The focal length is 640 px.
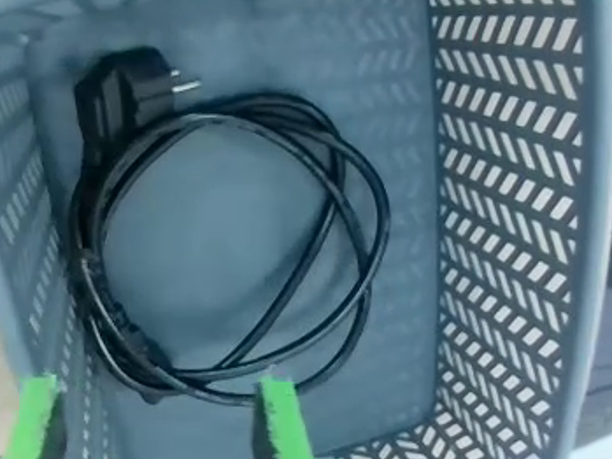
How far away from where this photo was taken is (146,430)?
13.60 inches

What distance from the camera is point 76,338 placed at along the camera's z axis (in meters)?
0.270

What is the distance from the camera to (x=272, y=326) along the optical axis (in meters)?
0.347

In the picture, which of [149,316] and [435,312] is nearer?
[149,316]

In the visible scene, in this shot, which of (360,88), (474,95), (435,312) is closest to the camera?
(474,95)

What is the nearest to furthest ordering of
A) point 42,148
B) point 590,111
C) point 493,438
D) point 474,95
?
point 590,111 < point 42,148 < point 474,95 < point 493,438

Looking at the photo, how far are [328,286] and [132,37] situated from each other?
168 millimetres

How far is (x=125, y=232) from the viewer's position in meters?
0.304

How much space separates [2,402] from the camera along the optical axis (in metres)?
0.315

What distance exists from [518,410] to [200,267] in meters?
0.182

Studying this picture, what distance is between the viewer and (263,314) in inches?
13.16

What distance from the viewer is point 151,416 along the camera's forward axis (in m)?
0.343

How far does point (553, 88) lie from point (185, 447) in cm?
27.7

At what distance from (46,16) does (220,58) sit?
9.3 cm

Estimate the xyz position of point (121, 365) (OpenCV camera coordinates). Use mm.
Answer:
(-90, 67, 299)

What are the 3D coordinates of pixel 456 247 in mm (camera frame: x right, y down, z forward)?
(83, 10, 344)

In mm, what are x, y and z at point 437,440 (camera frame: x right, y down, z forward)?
(86, 134, 389)

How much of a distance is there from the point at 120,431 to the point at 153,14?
22.6cm

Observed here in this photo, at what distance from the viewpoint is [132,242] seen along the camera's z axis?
30.7 centimetres

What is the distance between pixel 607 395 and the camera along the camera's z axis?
1766 mm

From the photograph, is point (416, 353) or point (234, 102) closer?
point (234, 102)

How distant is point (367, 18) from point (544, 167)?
0.114 meters

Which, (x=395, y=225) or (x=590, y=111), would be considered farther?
(x=395, y=225)
